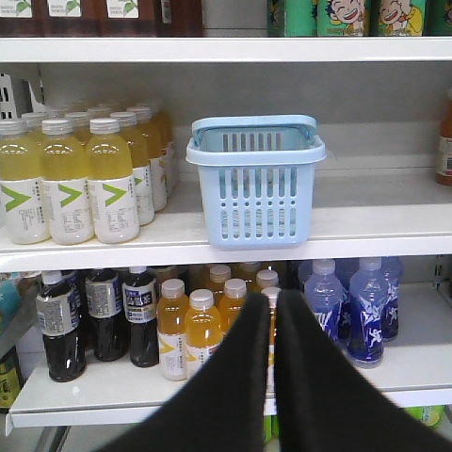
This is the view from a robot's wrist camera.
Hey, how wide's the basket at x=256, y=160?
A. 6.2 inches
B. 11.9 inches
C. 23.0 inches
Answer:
A
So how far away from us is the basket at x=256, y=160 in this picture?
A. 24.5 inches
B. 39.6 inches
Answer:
A
